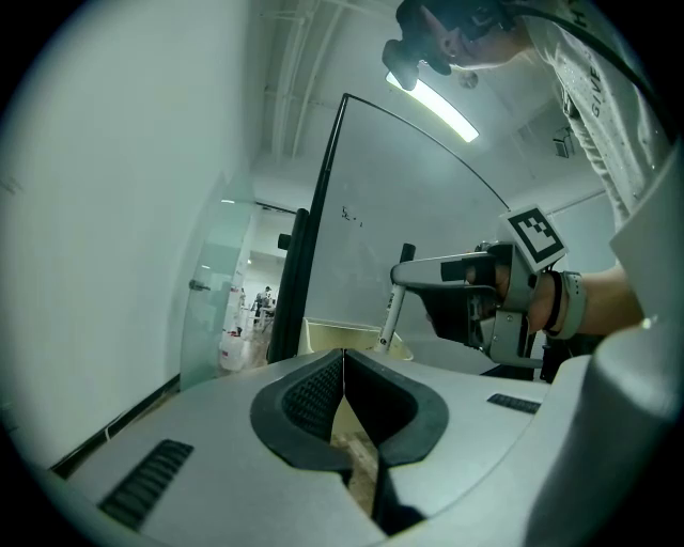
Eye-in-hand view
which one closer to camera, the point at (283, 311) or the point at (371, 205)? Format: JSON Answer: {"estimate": "point at (283, 311)"}
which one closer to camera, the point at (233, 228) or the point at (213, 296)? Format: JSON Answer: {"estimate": "point at (213, 296)"}
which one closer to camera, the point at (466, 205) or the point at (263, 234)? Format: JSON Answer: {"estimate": "point at (466, 205)"}
